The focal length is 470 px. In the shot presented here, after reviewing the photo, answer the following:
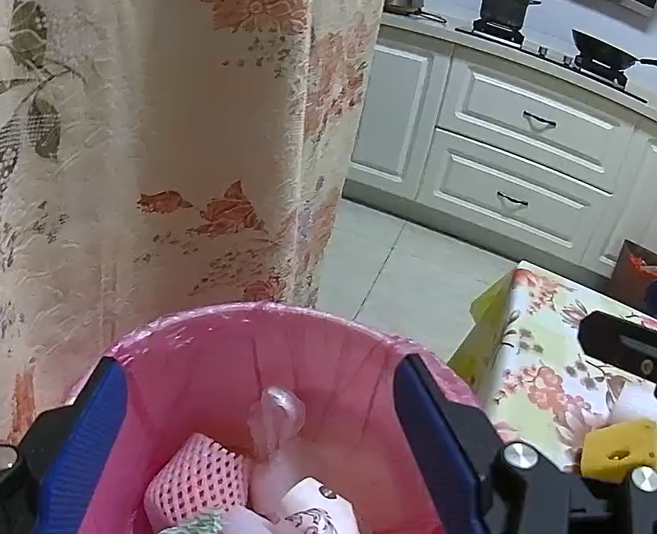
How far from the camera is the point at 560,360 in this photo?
43.8 centimetres

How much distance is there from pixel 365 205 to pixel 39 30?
1831 millimetres

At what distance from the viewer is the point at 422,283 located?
1577 millimetres

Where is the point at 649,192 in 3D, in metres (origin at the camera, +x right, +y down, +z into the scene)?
(1.223, -0.258, 1.446)

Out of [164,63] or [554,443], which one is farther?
[554,443]

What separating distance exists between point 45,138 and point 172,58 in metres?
0.089

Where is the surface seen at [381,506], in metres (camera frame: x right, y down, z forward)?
(0.045, 0.180, 0.320)

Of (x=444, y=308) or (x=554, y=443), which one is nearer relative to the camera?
(x=554, y=443)

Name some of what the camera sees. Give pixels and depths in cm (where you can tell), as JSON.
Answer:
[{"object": "knotted clear bag", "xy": [280, 416]}, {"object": "pink foam net", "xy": [199, 481]}, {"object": "crumpled printed paper", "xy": [325, 522], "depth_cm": 28.2}, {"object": "pink-lined bin", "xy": [188, 348], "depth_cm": 29.5}]

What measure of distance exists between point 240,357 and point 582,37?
6.055 ft

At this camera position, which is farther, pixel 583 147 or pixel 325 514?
pixel 583 147

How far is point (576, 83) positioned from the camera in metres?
1.372

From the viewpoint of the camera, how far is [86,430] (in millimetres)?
83

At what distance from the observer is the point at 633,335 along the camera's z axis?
0.148m

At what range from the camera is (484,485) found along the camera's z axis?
7.4cm

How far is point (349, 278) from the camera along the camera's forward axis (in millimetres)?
1529

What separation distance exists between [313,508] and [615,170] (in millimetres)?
1674

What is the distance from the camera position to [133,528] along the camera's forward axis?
1.035ft
